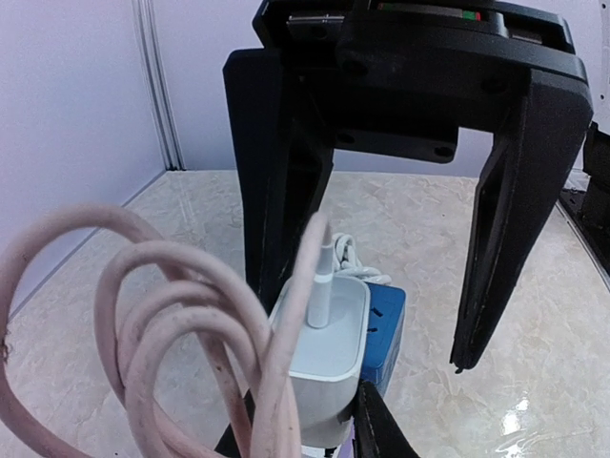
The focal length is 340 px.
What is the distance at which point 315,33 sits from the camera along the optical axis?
0.09 meters

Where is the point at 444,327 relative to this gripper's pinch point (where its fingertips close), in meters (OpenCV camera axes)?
(0.121, 0.036, 0.178)

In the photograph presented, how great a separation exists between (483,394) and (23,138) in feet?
1.98

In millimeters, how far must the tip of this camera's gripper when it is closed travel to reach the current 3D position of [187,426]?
177

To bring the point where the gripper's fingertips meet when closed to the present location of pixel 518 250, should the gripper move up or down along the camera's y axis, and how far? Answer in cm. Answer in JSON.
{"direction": "up", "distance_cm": 4.6}

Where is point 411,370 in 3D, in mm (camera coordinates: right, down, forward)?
(83, 111, 241)

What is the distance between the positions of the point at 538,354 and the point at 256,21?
0.31 metres

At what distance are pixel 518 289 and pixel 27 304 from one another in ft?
1.92

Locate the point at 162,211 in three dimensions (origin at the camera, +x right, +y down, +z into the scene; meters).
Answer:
(-0.227, -0.029, 0.499)

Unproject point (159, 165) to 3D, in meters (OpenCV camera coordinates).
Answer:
(-0.315, -0.137, 0.670)

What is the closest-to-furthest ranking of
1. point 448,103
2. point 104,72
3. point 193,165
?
1. point 448,103
2. point 104,72
3. point 193,165

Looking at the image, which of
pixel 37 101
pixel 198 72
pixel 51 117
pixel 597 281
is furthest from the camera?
pixel 198 72

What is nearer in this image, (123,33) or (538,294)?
(538,294)

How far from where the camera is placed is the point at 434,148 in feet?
0.37

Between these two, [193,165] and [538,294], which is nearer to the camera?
[538,294]

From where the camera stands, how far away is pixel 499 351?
0.24 meters

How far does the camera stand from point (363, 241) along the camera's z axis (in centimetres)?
39.1

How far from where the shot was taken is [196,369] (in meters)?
0.26

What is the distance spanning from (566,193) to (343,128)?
1.675ft

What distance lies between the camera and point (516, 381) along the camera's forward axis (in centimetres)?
21.4

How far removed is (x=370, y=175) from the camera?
0.54m

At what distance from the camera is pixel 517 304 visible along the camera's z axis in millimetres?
280

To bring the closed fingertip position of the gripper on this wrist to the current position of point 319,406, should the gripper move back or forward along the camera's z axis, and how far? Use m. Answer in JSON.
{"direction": "back", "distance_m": 0.017}

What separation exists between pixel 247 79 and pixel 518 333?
29.7 cm

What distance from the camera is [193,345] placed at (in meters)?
0.28

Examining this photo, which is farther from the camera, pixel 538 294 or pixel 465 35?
pixel 538 294
